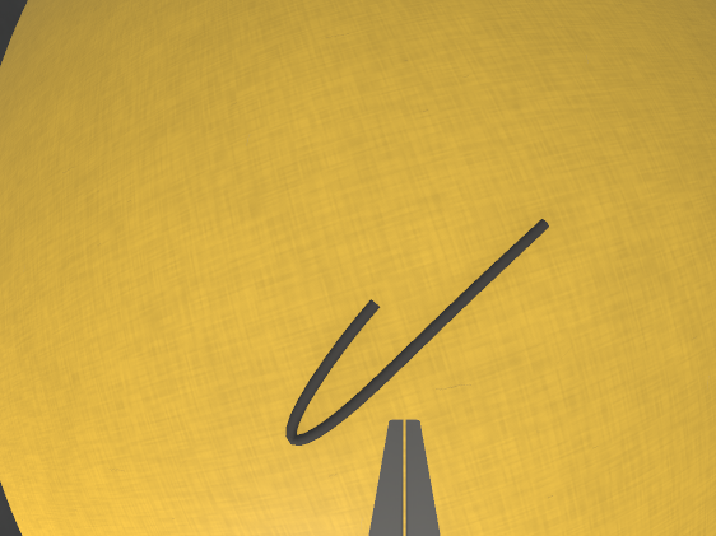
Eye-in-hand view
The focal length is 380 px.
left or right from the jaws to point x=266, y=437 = left
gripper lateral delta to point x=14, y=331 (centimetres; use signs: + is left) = 30.7
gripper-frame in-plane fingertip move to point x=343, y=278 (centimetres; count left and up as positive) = (3.0, 3.9)
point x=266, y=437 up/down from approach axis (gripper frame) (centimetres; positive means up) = -3.3
